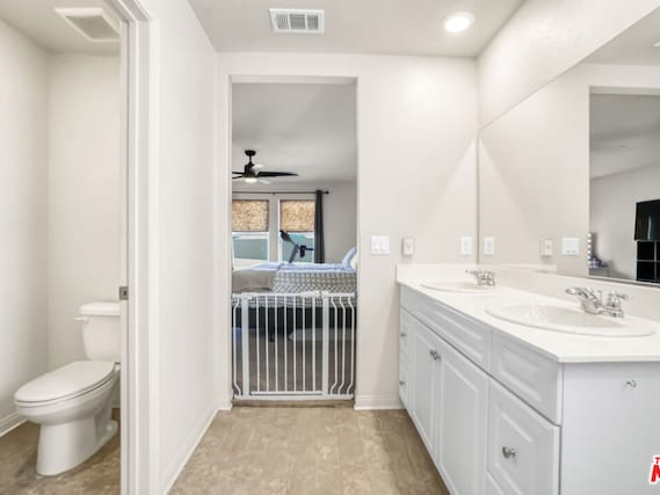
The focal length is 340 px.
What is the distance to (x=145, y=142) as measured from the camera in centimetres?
138

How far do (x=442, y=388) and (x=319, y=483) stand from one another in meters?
0.73

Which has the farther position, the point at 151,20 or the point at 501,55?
the point at 501,55

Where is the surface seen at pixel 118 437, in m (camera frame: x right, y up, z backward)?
(-1.21, -1.09, -1.98)

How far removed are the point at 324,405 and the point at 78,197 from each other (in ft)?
7.04

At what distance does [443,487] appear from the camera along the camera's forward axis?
1555mm

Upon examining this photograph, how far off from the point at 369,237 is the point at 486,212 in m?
0.79

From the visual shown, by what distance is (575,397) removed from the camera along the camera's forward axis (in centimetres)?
79

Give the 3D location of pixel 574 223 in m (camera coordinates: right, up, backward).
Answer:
(1.07, 0.11, -1.47)

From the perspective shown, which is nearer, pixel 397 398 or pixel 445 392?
pixel 445 392

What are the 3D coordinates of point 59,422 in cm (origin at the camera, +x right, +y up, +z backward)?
(-127, -83, -162)

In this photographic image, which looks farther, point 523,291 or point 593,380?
point 523,291

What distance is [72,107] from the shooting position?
2.27 m

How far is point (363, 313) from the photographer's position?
229cm

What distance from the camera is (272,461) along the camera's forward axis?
68.8 inches

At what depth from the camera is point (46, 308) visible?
2.26 metres

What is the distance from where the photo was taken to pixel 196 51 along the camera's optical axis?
1.90m

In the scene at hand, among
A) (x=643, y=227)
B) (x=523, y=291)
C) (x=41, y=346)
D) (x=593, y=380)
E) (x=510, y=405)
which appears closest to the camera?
(x=593, y=380)

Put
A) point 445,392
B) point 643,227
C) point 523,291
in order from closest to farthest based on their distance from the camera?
point 643,227 < point 445,392 < point 523,291

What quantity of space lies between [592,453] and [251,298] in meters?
2.05

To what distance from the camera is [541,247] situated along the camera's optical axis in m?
1.70

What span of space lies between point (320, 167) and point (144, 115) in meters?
4.57

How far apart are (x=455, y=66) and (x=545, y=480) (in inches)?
92.8
